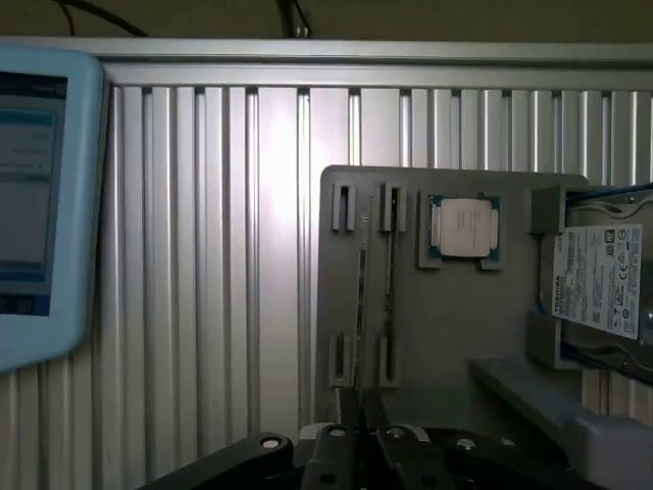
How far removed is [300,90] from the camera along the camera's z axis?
31.2cm

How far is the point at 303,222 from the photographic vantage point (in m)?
0.310

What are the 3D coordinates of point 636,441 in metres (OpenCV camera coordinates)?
(0.132, 0.081, 0.169)

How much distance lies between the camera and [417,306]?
0.304 m

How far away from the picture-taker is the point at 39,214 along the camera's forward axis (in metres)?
0.271

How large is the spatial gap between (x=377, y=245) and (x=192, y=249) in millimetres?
141

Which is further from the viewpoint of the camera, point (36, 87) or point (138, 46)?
point (138, 46)

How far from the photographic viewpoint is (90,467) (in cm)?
30.5

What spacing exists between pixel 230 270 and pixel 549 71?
297 mm

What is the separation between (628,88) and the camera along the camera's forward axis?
12.46 inches

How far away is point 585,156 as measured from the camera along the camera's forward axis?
31.6cm

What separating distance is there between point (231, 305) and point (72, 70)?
0.644 feet

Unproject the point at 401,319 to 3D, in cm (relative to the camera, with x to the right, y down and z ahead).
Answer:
(5.7, 5.2, 30.4)

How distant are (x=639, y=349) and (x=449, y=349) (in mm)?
122

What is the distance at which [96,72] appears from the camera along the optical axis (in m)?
0.274

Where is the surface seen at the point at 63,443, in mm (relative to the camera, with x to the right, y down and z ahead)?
(-201, 149, 305)

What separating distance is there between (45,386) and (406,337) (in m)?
0.281

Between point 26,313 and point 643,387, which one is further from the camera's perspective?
point 643,387

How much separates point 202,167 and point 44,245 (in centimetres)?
12.0

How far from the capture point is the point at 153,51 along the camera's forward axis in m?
0.304
